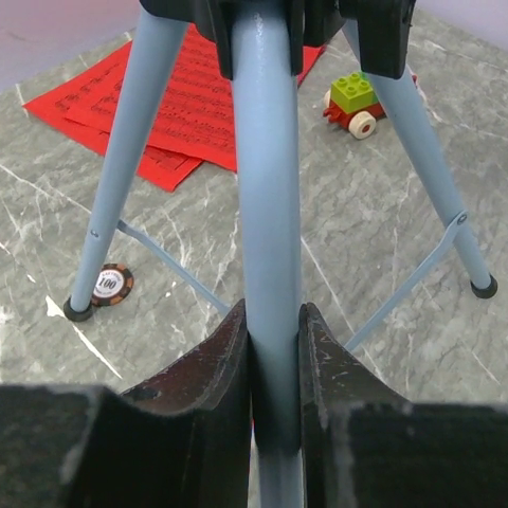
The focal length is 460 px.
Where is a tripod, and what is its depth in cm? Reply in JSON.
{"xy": [253, 26], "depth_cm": 10.3}
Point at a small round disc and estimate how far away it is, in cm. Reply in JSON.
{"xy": [112, 288], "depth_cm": 37.5}
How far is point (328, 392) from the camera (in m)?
0.077
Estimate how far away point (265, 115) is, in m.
0.106
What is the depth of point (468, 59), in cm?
57.8
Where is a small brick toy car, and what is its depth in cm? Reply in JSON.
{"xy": [352, 108], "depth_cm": 46.8}
